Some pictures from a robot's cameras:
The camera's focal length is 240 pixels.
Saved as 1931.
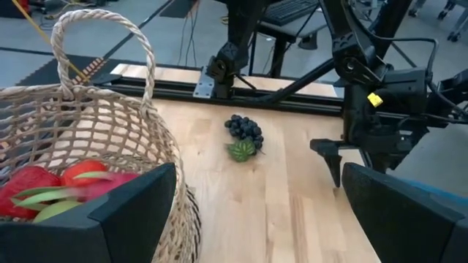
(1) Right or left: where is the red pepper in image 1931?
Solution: left
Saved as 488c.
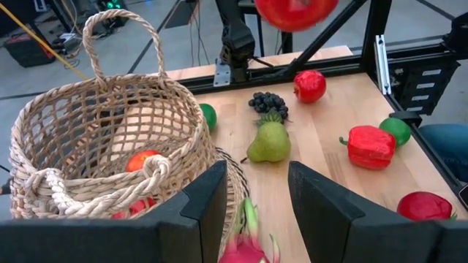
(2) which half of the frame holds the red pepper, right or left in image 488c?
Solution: right
